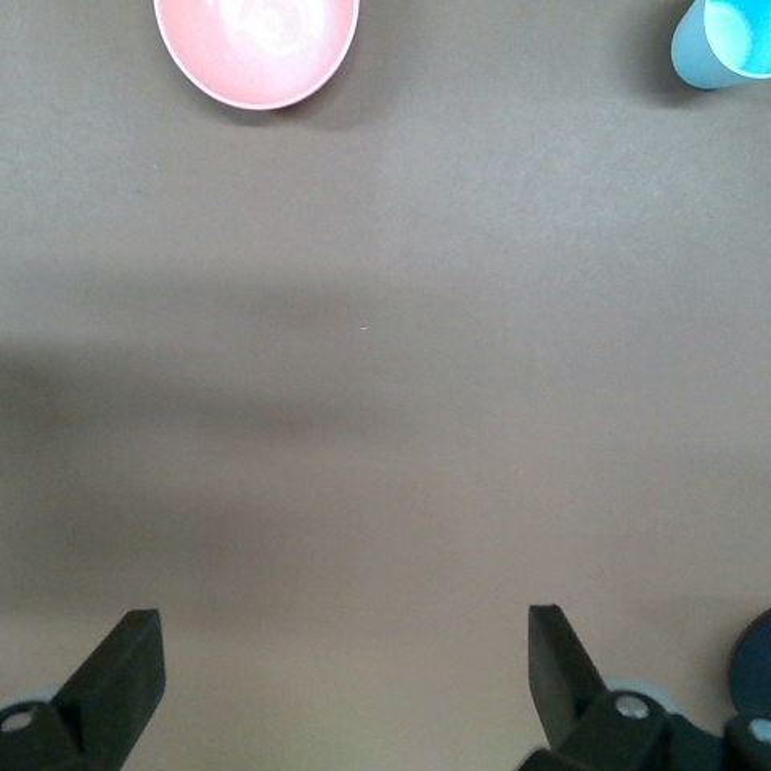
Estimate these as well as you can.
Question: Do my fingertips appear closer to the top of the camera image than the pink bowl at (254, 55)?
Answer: no

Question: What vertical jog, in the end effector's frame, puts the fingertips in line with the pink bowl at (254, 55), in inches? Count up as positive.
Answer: 10.4

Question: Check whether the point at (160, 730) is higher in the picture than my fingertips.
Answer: no

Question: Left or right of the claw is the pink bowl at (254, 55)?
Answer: left

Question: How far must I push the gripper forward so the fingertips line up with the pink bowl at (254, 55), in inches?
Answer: 12.2

